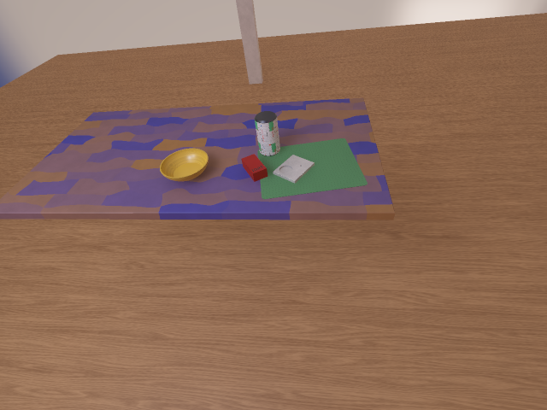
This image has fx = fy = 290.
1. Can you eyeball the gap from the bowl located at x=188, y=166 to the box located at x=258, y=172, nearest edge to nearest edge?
About 10 centimeters
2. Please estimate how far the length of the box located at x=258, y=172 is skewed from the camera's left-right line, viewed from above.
About 63 degrees
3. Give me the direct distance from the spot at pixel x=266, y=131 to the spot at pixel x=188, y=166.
About 27 centimeters
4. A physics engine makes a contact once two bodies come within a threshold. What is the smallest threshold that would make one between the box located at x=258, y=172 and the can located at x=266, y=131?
About 4 centimeters
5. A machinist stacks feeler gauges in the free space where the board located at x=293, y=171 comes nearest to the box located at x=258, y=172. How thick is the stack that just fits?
About 2 centimeters
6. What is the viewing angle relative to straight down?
About 45 degrees
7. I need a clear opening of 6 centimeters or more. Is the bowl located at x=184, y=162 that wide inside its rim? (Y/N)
Y
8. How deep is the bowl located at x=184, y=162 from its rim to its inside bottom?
About 3 centimeters
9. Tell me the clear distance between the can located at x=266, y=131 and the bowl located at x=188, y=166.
About 16 centimeters
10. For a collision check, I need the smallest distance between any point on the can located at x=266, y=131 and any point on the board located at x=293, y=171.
About 5 centimeters
